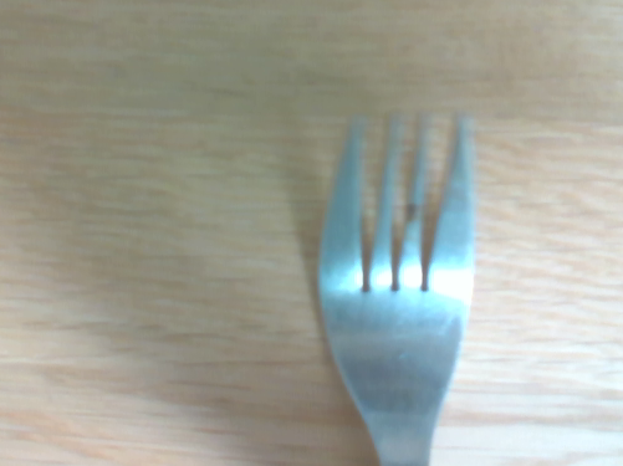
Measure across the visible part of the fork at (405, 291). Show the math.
Physical size ~ 3.1 cm
Edge pixels: (320, 291), (471, 291)
Apparent size = 471 - 320 = 151 px
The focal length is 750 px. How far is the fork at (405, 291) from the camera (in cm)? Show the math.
Distance from the camera = focal length * physical size / apparent size = 750 * 3.1 / 151 = 15.4 cm
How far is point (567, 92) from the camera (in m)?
0.153
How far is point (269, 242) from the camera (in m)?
0.156
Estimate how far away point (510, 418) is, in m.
0.156
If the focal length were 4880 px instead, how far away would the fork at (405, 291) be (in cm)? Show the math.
Distance from the camera = focal length * physical size / apparent size = 4880 * 3.1 / 151 = 100.2 cm
